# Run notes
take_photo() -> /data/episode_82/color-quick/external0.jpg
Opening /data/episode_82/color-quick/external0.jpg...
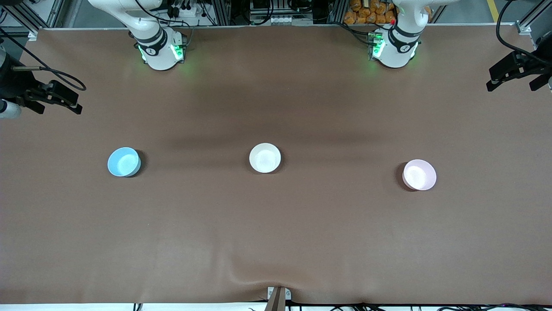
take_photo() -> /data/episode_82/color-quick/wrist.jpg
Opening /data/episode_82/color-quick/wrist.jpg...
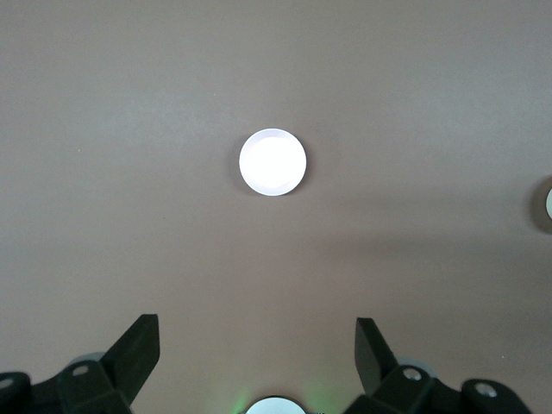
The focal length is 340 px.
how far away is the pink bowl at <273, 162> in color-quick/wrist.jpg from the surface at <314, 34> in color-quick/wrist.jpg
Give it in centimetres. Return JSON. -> {"estimate_cm": 24.2}
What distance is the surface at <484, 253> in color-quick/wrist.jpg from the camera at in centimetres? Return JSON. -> {"estimate_cm": 66.2}
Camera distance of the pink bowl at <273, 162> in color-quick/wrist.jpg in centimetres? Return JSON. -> {"estimate_cm": 64.0}
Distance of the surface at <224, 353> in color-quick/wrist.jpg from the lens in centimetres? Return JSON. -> {"estimate_cm": 71.1}
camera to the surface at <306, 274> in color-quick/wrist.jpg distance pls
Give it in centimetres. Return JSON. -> {"estimate_cm": 67.8}
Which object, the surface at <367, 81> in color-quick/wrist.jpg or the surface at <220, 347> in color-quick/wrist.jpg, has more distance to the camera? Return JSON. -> {"estimate": "surface at <220, 347> in color-quick/wrist.jpg"}
